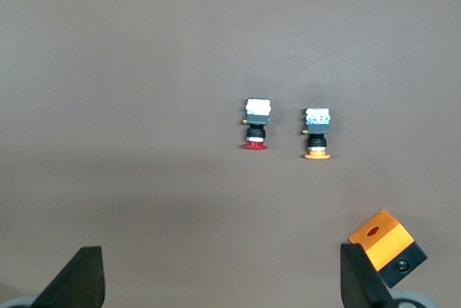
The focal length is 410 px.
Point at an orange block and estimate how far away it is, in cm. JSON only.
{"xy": [384, 238], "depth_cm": 56.6}
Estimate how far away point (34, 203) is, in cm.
63.3
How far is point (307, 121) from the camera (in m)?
0.61
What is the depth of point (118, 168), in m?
0.63
